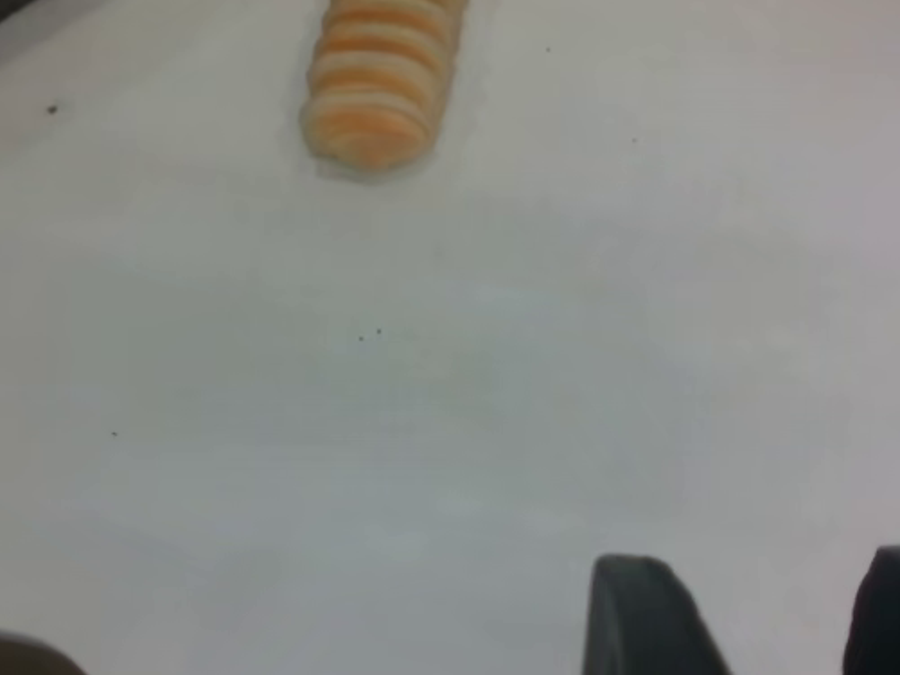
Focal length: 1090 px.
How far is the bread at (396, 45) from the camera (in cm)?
50.1
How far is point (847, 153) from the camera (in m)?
0.511
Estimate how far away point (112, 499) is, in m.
0.443
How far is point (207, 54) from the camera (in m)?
0.543
